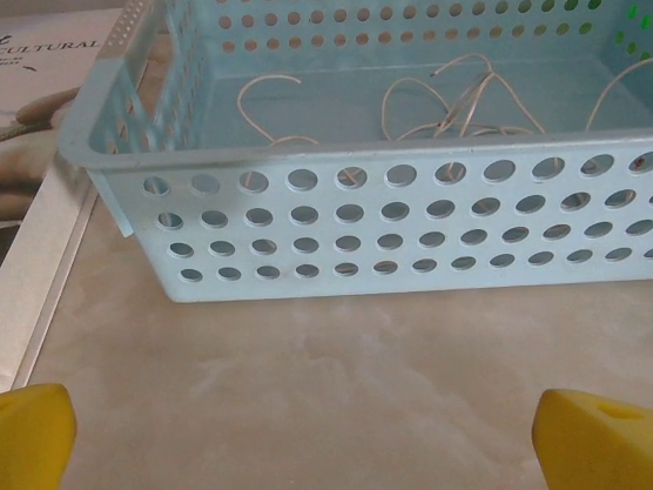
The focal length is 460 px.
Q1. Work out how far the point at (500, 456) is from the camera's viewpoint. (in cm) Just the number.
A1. 15.4

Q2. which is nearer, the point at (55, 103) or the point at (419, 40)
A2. point at (55, 103)

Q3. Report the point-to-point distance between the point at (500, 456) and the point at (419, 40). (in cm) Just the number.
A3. 25.8

